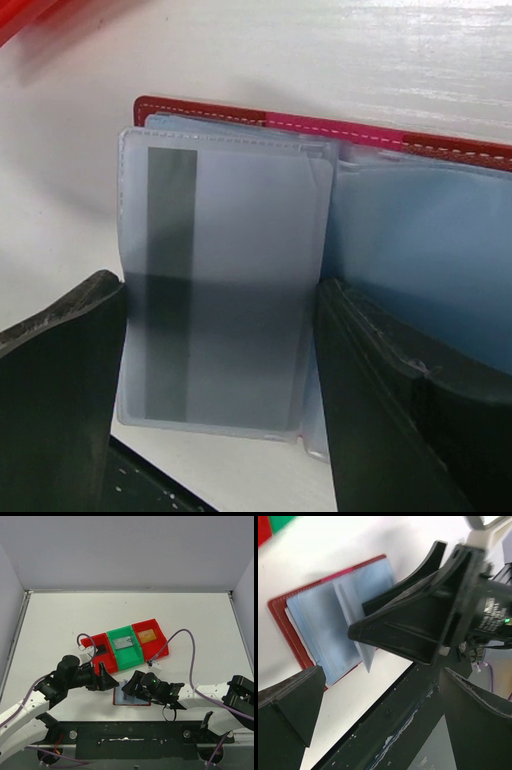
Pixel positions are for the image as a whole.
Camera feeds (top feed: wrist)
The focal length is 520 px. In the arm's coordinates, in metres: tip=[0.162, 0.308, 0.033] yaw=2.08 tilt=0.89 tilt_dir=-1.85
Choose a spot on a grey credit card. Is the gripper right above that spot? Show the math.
Grey credit card: at (223, 238)
Going straight down, the gripper lands at: (220, 287)
Error right in the picture ≈ 0.003 m
Error up in the picture ≈ 0.016 m
Picture right, in the arm's axes = (cos(yaw), sin(yaw)) = (cos(2.08), sin(2.08)) = (-0.487, 0.873)
Picture up, in the arm's axes = (-sin(yaw), cos(yaw)) = (-0.873, -0.487)
Move = error right * picture right + error up * picture up = 0.003 * (-0.487, 0.873) + 0.016 * (-0.873, -0.487) = (-0.015, -0.005) m
Goal = tip + move = (0.162, 0.308) + (-0.015, -0.005) = (0.147, 0.303) m
Distance to move = sqrt((-0.015)^2 + (-0.005)^2) = 0.016 m
Lined up (within 0.02 m)? 0.016 < 0.02, so yes
